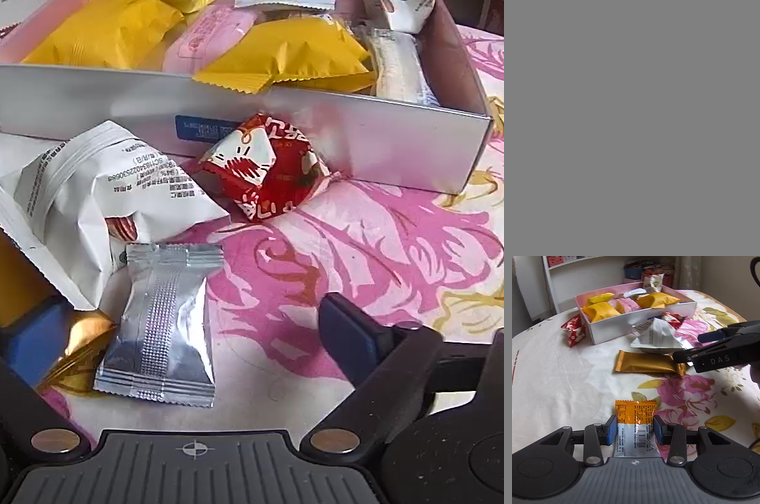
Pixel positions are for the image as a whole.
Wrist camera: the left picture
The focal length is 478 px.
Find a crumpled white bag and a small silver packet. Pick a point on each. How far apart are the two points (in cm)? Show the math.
Crumpled white bag: at (94, 202), depth ~ 15.3 cm
Small silver packet: at (161, 330), depth ~ 14.8 cm
Offset in the image plane ~ 4.6 cm
Depth offset = 15.3 - 14.8 = 0.5 cm
Straight-line distance = sqrt(offset in the image plane**2 + depth offset**2) = sqrt(4.6**2 + 0.5**2) = 4.6 cm
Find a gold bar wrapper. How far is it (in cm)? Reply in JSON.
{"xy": [1, 266], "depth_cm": 17.7}
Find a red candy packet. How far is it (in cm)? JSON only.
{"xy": [263, 177], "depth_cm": 17.6}
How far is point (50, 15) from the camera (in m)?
0.281
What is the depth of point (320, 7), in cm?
27.2
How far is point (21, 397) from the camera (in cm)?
6.7
